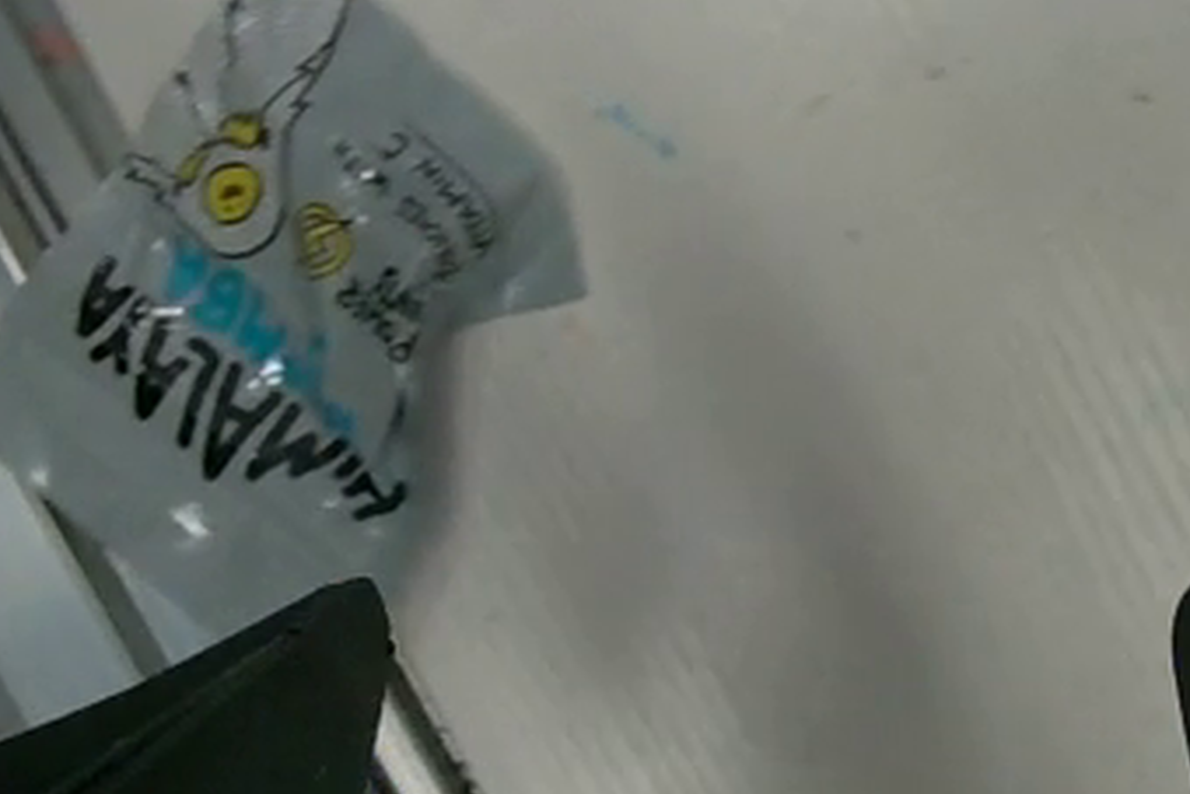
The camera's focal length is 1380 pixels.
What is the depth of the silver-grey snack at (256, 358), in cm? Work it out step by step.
True size ≈ 10.2 cm
Edges: (120, 550), (457, 77)
Size in the image = √((457 - 120)² + (550 - 77)²) = 581 px
Depth = focal length · true size / size in the image = 1380 · 10.2 / 581 = 24.2 cm
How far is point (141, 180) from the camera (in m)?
0.241
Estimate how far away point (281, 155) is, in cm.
23.7
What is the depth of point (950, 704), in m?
0.240
